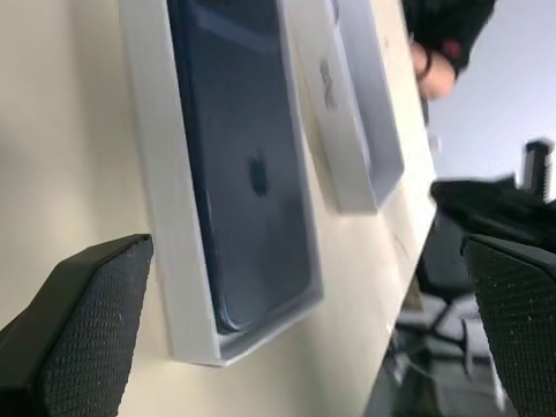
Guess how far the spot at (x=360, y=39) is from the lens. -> 35.5 cm.
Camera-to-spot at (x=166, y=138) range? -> 15.8 cm.
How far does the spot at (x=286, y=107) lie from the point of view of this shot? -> 22.3 cm.
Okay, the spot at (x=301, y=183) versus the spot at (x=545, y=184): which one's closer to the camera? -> The spot at (x=301, y=183).
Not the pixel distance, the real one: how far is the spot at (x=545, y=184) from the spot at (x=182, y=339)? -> 23.8 cm.
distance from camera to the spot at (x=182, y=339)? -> 16.0 cm.
